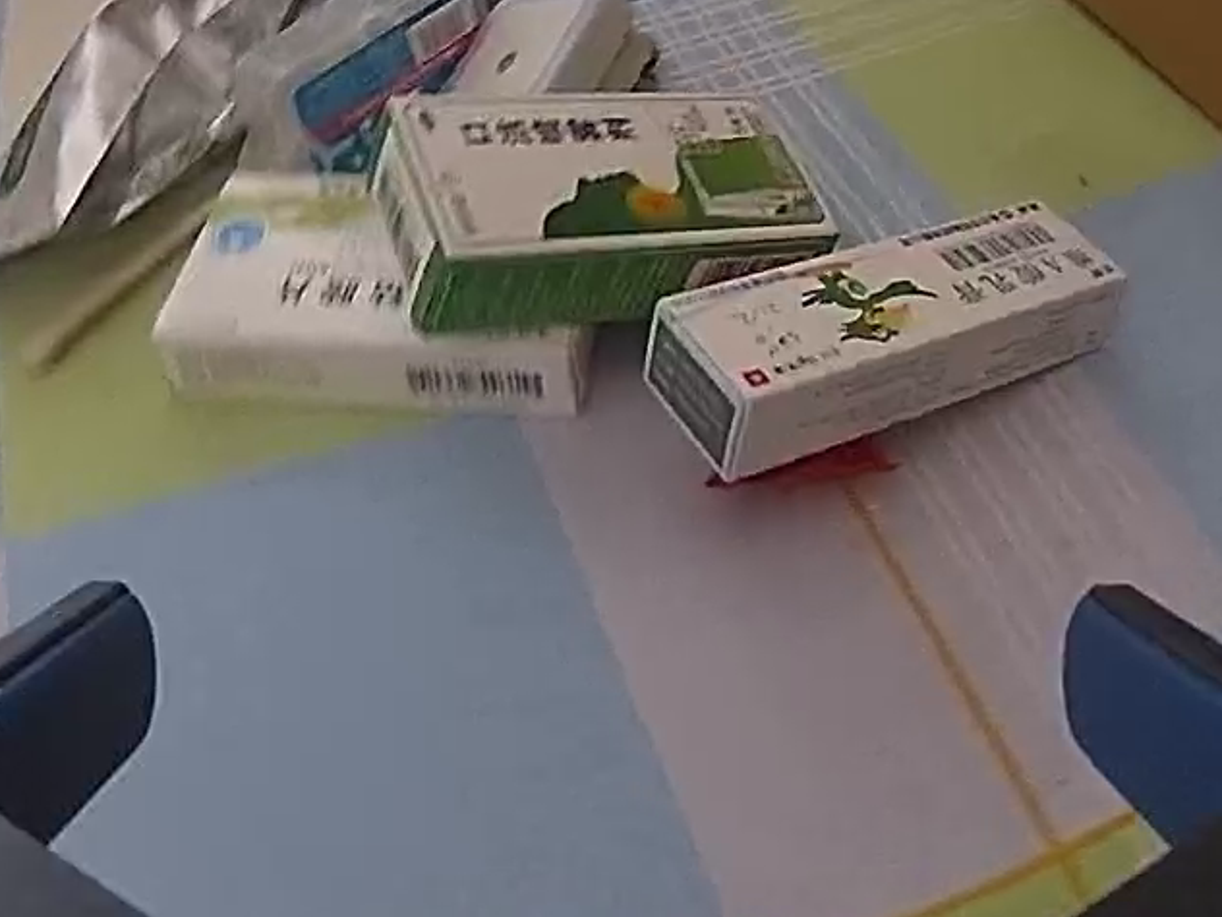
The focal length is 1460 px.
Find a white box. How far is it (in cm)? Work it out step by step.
Pixel: (290, 287)
Edge pixels: (366, 405), (378, 211)
Apparent span = √((378 - 366)² + (405 - 211)²) = 194 px
Physical span ≈ 6.6 cm
Distance from the camera = focal length · physical span / apparent span = 1460 · 6.6 / 194 = 49.7 cm
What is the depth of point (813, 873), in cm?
35.4
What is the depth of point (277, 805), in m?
0.38
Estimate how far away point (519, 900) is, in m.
0.36
